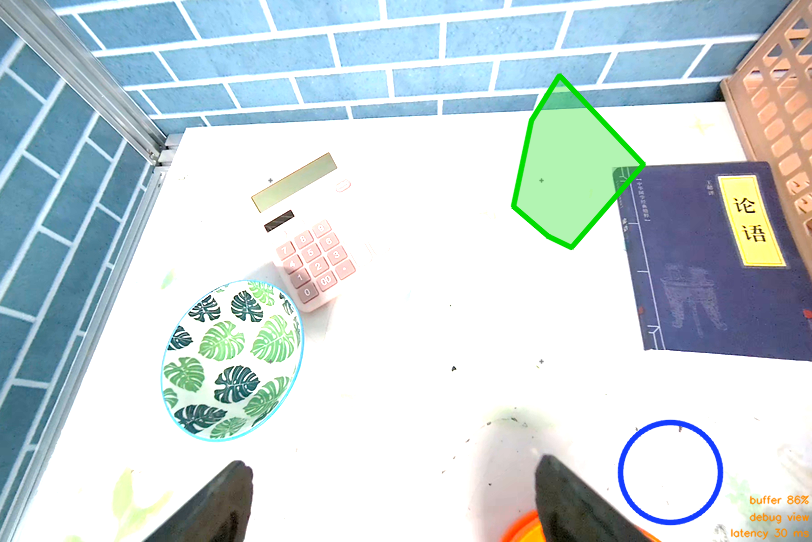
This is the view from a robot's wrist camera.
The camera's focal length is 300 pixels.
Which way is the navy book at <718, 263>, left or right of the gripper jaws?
right

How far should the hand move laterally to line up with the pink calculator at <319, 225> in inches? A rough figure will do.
left 3 inches

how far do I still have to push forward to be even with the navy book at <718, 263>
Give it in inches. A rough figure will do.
8 inches

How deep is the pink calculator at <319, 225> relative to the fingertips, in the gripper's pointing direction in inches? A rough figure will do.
10 inches

